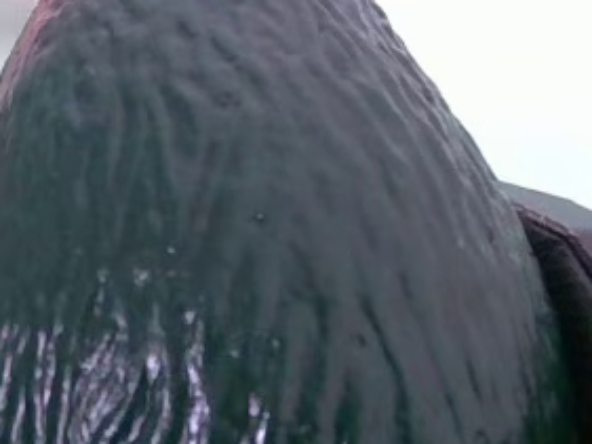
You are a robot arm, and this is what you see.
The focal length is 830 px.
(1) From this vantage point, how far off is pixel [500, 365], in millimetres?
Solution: 66 millimetres from the camera.
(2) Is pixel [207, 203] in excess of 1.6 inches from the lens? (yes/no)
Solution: yes
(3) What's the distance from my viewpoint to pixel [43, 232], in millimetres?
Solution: Depth: 62 millimetres.
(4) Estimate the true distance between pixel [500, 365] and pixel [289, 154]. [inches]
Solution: roughly 0.9 inches
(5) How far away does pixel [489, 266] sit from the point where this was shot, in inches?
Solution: It's 2.7 inches away.
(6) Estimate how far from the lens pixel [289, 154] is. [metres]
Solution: I'd say 0.064 metres.
